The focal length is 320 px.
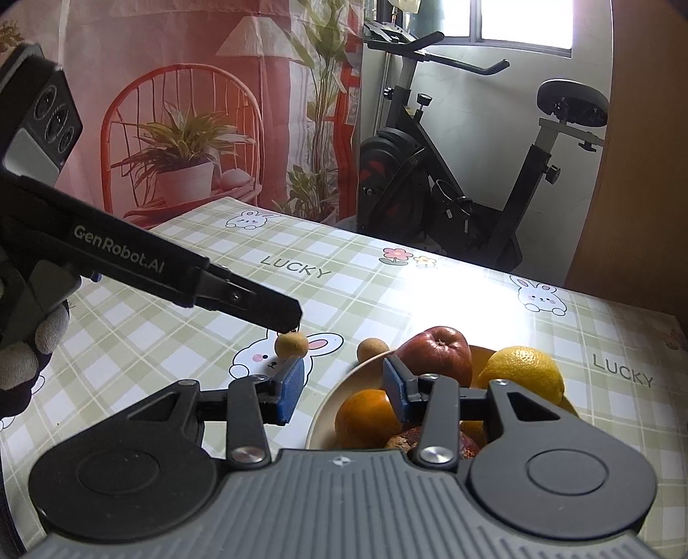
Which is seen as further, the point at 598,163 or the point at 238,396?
the point at 598,163

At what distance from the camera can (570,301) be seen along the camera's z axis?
341 mm

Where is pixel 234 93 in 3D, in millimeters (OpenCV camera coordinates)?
(-253, -455, 644)

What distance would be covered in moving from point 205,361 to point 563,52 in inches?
56.39

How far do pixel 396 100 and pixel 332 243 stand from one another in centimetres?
89.4

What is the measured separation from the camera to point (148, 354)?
0.850 feet

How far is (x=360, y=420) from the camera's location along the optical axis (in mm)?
172

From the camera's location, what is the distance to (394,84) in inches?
52.07

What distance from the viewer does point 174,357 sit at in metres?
0.259

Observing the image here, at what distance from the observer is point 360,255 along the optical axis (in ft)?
1.399

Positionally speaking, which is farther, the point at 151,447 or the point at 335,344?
the point at 335,344

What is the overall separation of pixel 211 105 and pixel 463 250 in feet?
2.861

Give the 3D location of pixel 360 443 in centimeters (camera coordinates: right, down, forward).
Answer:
(1.2, 9.1, 16.7)

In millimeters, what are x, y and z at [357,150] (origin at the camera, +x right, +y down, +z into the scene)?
(63, -510, 1164)

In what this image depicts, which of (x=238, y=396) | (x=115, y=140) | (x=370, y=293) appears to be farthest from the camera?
(x=115, y=140)

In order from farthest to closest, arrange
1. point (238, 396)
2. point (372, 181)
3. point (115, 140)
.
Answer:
point (372, 181) → point (115, 140) → point (238, 396)

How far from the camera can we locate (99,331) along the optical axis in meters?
0.276

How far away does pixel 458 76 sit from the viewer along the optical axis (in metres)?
1.063

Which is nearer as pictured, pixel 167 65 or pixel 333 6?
pixel 167 65

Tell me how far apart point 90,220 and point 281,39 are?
861mm

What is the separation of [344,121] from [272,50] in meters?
0.442

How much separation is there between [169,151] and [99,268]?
2.185ft

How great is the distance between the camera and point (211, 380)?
0.241 m
